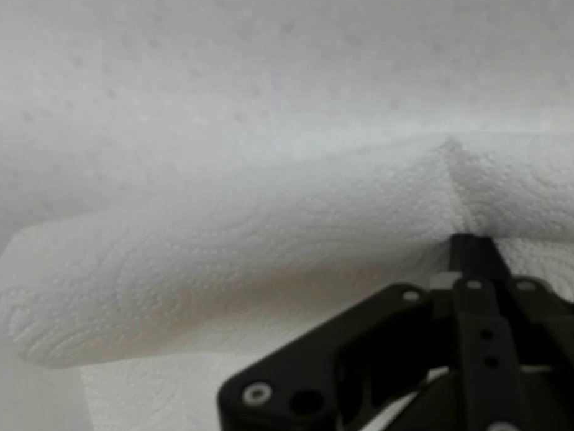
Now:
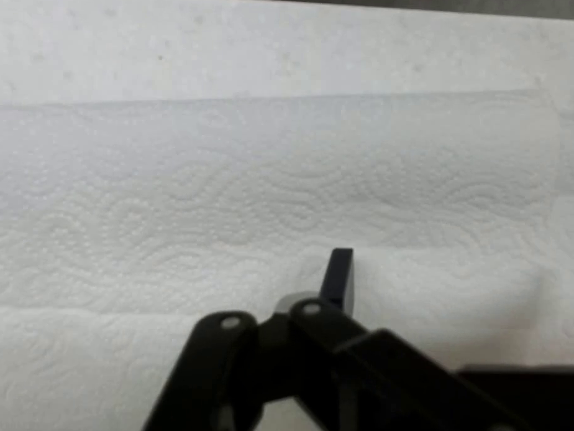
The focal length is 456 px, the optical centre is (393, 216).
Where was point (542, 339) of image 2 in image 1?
out of view
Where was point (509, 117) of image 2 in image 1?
out of view
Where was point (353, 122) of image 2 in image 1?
out of view
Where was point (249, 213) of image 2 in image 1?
out of view
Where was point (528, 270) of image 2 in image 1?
out of view
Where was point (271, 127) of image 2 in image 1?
out of view
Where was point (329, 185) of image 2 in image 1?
out of view
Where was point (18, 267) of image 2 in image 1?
out of view
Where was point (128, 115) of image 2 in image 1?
out of view
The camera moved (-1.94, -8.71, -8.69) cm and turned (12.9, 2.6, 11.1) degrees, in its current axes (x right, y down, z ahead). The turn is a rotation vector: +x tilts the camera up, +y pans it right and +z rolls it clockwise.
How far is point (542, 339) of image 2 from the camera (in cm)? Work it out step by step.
Match in image 1: out of view, so can't triangulate
Depth by eye ≈ 24.0 cm
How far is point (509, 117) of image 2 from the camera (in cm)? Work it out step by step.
Match in image 1: out of view, so can't triangulate
Depth by eye ≈ 21.2 cm
